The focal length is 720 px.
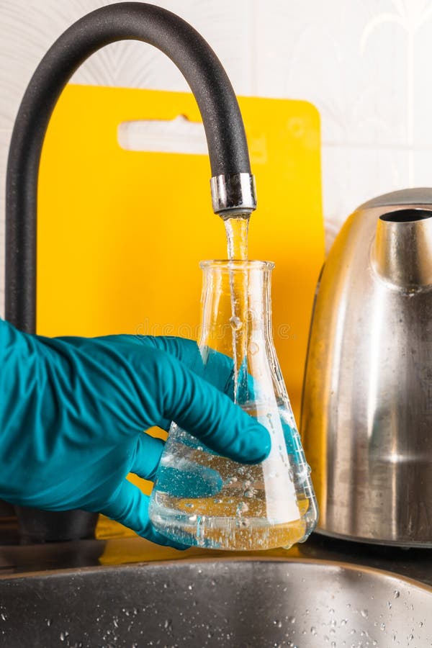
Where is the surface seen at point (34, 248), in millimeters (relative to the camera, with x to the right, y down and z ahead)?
(-138, -58, 551)

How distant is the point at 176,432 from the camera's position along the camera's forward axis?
1.25 feet

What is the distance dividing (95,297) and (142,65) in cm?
24

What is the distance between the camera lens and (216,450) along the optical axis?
1.09 ft

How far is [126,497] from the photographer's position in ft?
1.37

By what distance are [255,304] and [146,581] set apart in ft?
0.86

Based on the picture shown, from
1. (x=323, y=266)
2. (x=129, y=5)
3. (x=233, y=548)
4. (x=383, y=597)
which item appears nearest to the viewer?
(x=233, y=548)

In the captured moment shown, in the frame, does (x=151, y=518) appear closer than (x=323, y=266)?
Yes

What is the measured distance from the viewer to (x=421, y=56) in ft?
2.75

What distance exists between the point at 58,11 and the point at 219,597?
550 mm

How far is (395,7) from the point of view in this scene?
82cm

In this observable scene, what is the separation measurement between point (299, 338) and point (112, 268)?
20cm

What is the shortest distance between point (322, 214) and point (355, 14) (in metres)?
0.24

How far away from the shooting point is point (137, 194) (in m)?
0.70

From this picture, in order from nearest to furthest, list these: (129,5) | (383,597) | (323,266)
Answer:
1. (129,5)
2. (383,597)
3. (323,266)

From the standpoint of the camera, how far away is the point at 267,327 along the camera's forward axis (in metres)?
0.40

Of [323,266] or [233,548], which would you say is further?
[323,266]

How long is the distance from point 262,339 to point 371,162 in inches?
19.0

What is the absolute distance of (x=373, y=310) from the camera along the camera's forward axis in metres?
0.57

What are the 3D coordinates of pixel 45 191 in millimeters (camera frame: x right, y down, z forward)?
(-160, -124, 678)

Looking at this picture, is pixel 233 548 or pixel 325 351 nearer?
pixel 233 548

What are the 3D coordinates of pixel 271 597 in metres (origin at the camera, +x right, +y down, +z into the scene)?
(0.04, 0.20, 0.54)

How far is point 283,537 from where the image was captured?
1.12 ft
